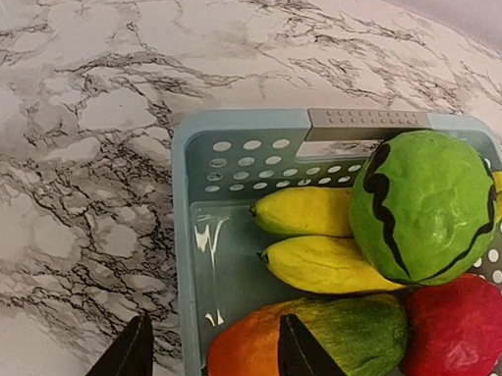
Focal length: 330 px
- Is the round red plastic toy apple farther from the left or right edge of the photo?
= left
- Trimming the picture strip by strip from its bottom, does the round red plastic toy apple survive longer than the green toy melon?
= no
